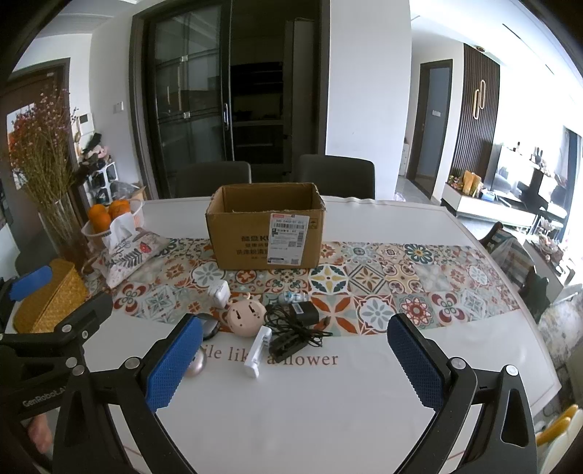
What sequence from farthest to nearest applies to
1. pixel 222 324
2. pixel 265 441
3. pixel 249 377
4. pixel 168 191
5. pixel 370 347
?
pixel 168 191, pixel 222 324, pixel 370 347, pixel 249 377, pixel 265 441

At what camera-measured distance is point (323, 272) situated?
0.51m

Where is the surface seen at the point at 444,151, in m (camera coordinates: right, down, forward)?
(1.967, -1.305, 2.250)

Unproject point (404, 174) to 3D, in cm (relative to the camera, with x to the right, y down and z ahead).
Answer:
(193.0, -135.1, 344.7)

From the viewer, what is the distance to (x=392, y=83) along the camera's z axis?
3.781 ft

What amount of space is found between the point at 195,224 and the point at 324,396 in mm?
616

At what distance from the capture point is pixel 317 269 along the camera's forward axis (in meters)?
0.52

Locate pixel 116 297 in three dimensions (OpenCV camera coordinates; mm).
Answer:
(-438, 114, 417)

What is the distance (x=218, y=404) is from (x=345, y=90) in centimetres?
170.4

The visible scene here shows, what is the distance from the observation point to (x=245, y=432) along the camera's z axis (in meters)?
0.24

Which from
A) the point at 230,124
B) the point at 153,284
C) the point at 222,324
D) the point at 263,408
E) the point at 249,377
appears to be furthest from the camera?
the point at 230,124

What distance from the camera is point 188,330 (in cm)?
9.3

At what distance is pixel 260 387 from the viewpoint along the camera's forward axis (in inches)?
11.81

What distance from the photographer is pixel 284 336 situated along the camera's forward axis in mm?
329

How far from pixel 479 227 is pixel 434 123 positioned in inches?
78.58

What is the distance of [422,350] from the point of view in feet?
0.25

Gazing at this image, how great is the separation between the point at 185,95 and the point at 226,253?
164.4cm

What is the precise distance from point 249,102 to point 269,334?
3.13 meters

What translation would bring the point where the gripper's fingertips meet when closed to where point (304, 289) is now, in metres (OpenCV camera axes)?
(0.019, 0.044, 0.340)

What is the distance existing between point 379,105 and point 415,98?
251.1cm

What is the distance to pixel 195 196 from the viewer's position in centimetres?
89.7

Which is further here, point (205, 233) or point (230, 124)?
point (230, 124)

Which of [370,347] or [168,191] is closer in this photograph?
[370,347]

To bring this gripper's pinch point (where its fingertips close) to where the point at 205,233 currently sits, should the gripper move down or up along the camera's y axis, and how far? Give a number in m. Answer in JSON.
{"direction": "up", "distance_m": 0.089}

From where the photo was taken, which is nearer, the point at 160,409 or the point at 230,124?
the point at 160,409

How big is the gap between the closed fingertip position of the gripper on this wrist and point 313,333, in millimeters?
233

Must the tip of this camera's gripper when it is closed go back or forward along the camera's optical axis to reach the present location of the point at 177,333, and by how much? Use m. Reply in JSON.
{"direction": "back", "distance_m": 0.042}
